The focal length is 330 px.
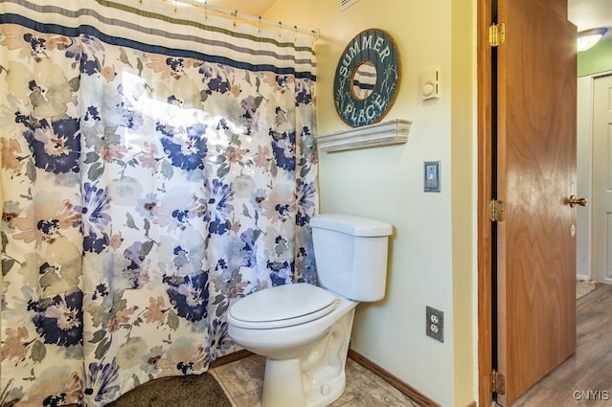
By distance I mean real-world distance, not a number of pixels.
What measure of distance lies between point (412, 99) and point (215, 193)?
1047 mm

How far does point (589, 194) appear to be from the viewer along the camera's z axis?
9.97 feet

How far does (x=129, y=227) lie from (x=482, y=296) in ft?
5.21

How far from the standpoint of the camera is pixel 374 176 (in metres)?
1.62

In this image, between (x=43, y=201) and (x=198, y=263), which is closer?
(x=43, y=201)

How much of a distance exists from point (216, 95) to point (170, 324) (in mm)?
1177

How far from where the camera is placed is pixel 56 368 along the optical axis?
1.41 meters

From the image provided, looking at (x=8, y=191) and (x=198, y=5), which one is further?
(x=198, y=5)

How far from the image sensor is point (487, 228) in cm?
138

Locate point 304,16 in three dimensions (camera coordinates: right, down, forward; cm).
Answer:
(-1, -119, 209)

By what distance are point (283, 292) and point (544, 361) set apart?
1.31m

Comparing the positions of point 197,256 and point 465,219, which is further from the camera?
point 197,256

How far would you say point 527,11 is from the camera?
143 centimetres

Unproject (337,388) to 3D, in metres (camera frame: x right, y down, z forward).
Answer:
(0.15, 0.86, 1.52)

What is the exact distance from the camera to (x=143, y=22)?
1511mm

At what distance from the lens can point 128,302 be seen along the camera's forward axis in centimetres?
153

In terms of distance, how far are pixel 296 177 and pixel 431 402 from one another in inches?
50.2

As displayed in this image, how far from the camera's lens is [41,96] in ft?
4.42

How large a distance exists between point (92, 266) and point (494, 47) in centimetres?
194

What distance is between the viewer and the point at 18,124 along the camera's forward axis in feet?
4.28

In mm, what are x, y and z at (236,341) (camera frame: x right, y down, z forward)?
(-285, 564, 1339)
